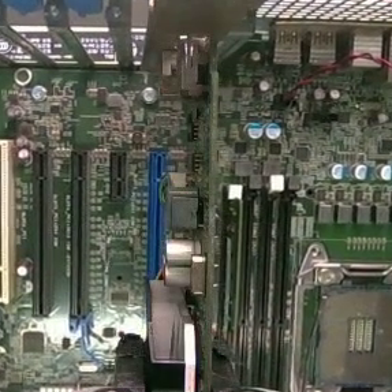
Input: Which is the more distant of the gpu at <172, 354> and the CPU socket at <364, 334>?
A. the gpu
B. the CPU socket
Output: B. the CPU socket
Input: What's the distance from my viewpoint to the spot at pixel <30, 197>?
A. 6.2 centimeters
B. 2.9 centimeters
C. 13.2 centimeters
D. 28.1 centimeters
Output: D. 28.1 centimeters
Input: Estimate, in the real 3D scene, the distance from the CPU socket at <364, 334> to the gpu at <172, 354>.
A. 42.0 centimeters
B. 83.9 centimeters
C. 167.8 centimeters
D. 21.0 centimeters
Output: D. 21.0 centimeters
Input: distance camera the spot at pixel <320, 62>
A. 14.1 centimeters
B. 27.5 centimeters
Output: B. 27.5 centimeters
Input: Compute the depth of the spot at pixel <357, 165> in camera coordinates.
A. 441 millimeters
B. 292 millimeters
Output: B. 292 millimeters
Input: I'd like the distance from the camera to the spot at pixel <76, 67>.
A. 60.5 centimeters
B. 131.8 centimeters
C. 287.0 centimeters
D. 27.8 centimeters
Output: D. 27.8 centimeters
